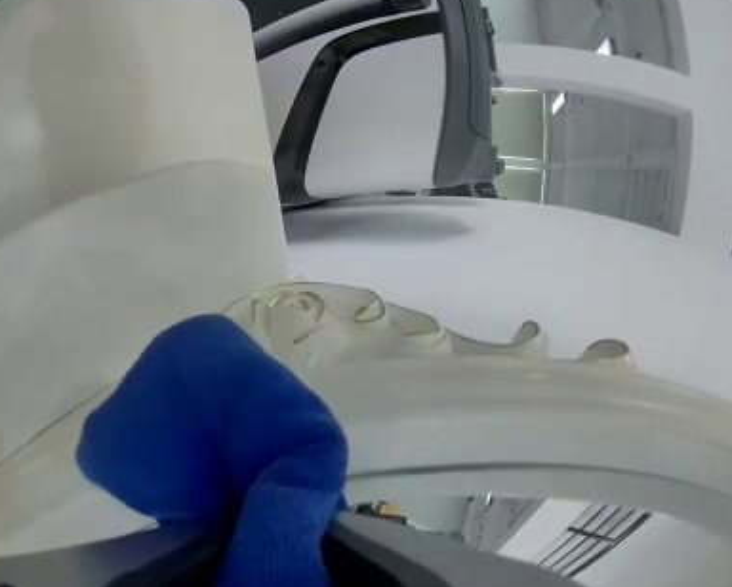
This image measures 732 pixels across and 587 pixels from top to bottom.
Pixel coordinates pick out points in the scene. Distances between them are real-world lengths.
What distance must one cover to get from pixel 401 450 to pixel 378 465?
13 millimetres

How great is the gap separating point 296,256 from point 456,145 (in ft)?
1.218

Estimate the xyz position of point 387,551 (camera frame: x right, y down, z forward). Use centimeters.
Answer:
(1.1, 6.8, 6.0)

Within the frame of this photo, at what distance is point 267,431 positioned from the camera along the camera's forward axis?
8.3cm

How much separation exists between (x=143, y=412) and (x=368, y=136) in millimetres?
586

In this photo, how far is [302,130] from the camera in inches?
21.89

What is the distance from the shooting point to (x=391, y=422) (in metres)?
0.118

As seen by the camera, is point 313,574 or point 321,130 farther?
point 321,130

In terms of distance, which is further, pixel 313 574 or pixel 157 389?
pixel 157 389

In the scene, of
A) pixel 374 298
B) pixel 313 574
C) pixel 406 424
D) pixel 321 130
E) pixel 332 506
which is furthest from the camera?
pixel 321 130

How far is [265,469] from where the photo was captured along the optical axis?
7.7cm

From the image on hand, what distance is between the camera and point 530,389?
0.447 ft

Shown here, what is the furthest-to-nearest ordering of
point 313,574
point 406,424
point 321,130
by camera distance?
1. point 321,130
2. point 406,424
3. point 313,574

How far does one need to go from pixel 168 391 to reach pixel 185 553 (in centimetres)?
5.6

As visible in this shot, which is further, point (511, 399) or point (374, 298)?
point (374, 298)

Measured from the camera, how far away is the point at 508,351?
0.174m

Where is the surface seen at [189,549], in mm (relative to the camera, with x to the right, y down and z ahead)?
(-44, 67, 47)

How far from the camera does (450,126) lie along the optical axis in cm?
53.1

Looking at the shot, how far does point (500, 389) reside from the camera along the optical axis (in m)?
0.136

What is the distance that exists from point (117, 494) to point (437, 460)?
0.140 metres

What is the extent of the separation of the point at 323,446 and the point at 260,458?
2.2 cm

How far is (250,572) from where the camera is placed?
4.8cm

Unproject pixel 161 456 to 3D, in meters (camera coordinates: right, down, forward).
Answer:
(-0.070, 0.055, 0.072)
